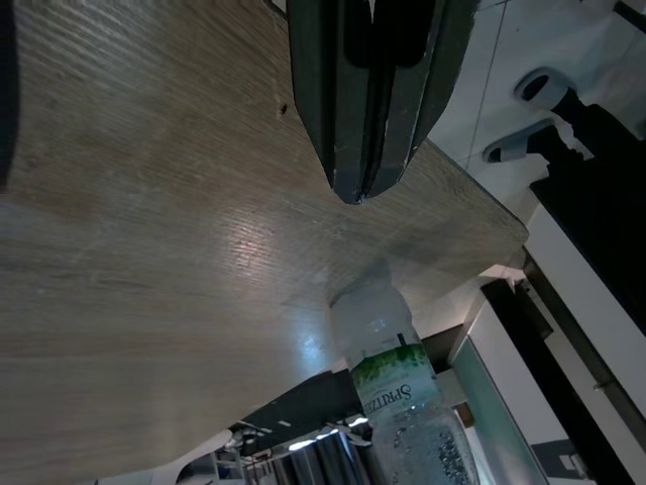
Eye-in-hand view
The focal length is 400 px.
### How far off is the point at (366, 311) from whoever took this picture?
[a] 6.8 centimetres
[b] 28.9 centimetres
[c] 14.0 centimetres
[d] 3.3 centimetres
b

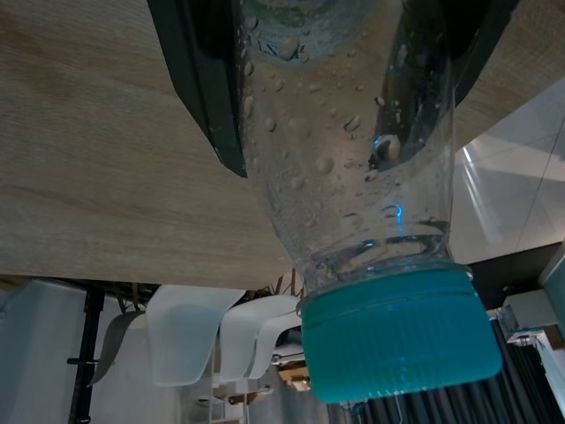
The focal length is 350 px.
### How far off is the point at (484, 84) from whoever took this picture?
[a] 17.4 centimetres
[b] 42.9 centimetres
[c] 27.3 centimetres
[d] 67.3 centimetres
c

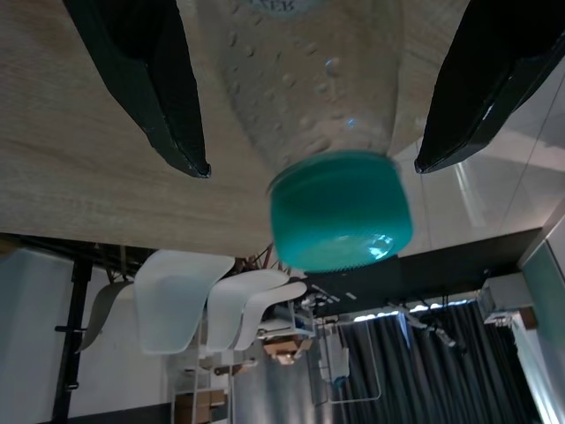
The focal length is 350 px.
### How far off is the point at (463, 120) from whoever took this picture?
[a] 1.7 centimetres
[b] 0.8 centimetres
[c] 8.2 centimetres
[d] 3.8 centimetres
c

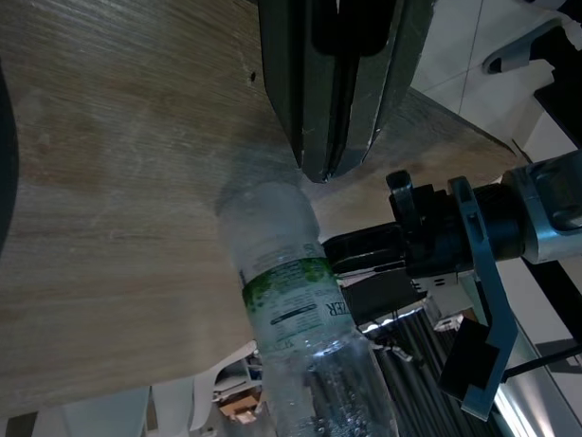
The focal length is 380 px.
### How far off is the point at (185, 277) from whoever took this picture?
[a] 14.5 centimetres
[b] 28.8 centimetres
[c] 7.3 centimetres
b

